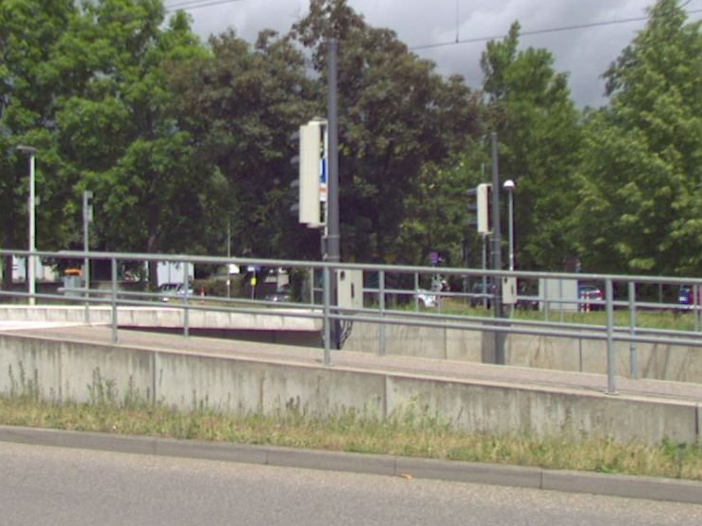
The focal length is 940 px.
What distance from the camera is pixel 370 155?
28725 millimetres

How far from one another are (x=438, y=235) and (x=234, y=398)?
83.1 ft

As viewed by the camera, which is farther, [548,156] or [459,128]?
[548,156]

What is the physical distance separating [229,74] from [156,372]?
18429 mm

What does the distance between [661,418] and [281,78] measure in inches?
836

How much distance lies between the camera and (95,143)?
30.7 meters

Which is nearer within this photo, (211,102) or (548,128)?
(211,102)

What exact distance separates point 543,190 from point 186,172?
1237cm

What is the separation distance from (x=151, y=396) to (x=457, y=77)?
1954 cm

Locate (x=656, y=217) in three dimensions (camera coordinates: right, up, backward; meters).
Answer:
(7.46, 1.12, -24.62)

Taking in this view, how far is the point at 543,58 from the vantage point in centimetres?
3460

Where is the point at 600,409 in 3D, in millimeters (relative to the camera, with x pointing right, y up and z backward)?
(1859, -1082, -7483)

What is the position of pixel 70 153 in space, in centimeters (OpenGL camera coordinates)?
(-1023, 391, -3322)

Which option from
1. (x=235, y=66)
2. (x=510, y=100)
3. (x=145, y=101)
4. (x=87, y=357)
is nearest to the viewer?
(x=87, y=357)

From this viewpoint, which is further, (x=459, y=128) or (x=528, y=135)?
(x=528, y=135)

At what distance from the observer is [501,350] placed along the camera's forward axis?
17.2 metres

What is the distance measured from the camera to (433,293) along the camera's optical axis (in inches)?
724

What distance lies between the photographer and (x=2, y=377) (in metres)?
9.84

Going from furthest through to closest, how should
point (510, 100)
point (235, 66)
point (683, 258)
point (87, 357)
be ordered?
point (510, 100) → point (235, 66) → point (683, 258) → point (87, 357)

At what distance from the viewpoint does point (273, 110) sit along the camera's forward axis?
2587 centimetres

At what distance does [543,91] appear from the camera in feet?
112

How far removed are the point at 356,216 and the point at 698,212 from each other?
28.4 ft

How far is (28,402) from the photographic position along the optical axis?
9.32 metres
